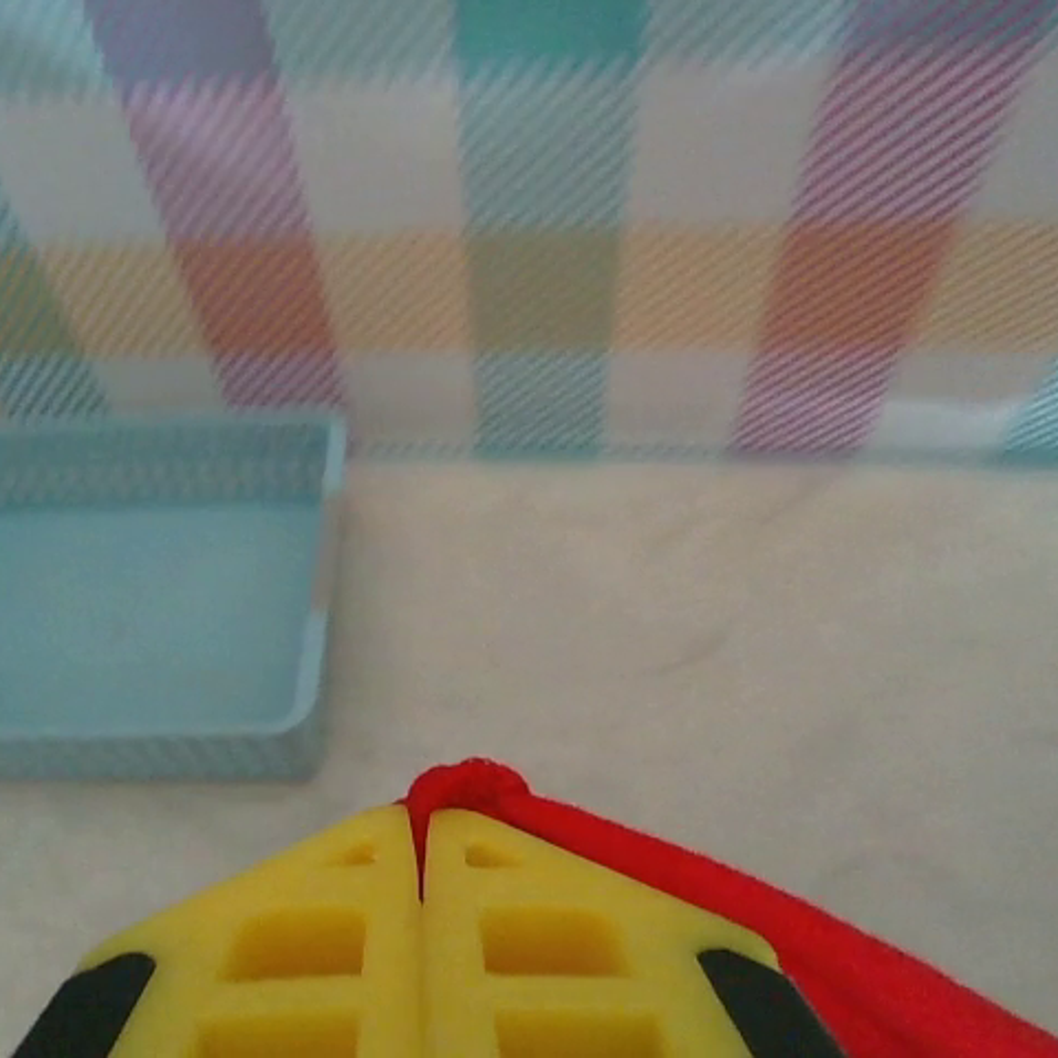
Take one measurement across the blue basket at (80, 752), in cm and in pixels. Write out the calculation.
True span ≈ 21.8 cm
Edges: (43, 780), (46, 423)
Apparent span = sqrt((46 - 43)^2 + (780 - 423)^2) = 357 px
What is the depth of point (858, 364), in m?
0.53
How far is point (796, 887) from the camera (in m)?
0.41
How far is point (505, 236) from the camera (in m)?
0.48
